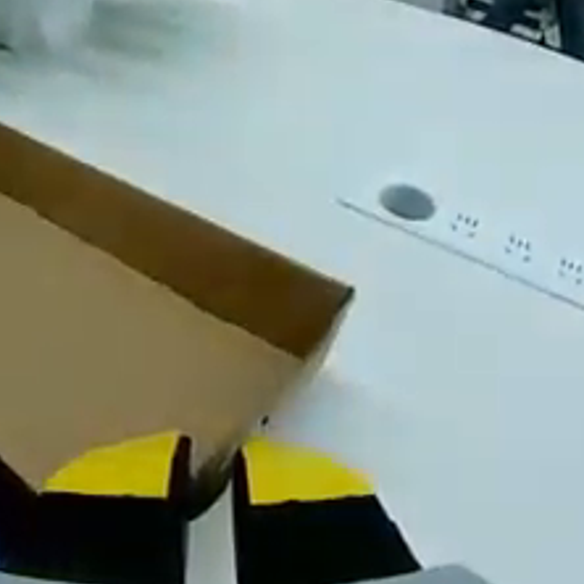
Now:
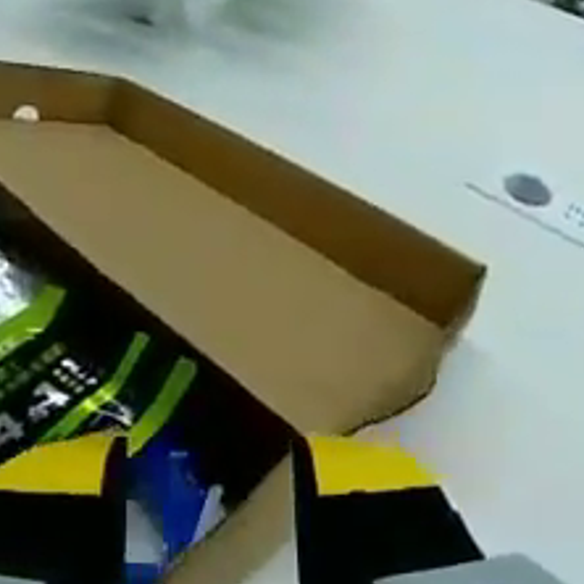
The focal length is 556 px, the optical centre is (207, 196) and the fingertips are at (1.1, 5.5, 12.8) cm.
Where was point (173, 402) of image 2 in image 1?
out of view
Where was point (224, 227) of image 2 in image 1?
[59, 263]
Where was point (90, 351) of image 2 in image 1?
out of view
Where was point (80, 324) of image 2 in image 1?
out of view
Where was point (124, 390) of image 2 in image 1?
out of view
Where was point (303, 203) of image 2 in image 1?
[149, 232]
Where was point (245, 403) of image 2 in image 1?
[11, 485]
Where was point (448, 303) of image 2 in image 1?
[308, 332]
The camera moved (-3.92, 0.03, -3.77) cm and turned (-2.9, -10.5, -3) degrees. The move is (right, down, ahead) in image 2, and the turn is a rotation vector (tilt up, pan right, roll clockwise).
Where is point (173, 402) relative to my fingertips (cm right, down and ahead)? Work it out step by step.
In image 1: out of view, so can't triangulate
Depth ~ 17.8 cm
Right of the camera ~ -1.1 cm
Down from the camera ~ 7.0 cm
Offset = (right, down, depth) - fingertips = (-1.1, 7.0, 17.8) - (1.1, 5.5, 12.8) = (-2.2, 1.5, 5.0) cm
Between the fingers? no
